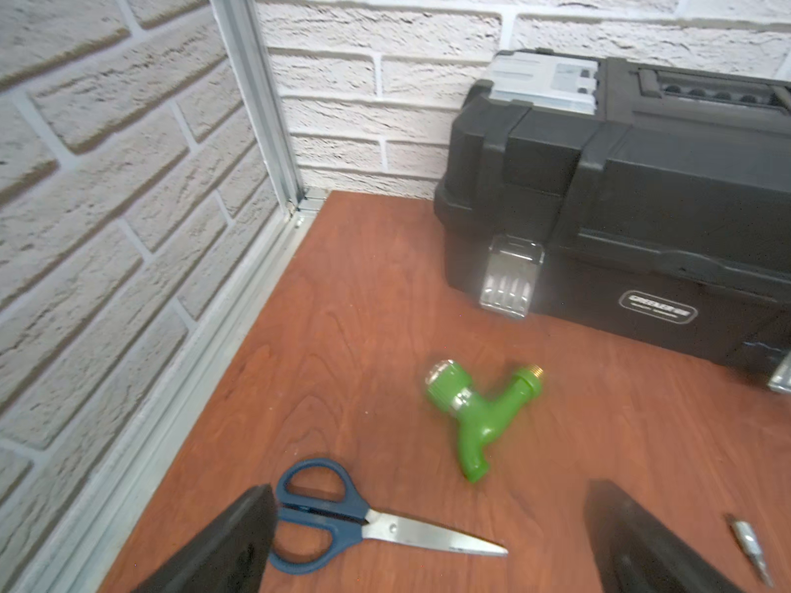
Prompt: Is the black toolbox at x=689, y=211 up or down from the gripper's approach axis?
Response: up

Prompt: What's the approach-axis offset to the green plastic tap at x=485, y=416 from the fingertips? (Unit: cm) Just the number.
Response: 13.6

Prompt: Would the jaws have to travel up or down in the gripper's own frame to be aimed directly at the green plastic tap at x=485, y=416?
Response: down

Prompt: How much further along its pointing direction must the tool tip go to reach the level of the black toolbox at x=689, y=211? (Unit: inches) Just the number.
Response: 6.9

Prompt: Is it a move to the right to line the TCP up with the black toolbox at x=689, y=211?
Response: Yes

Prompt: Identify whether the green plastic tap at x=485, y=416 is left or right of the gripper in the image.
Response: right

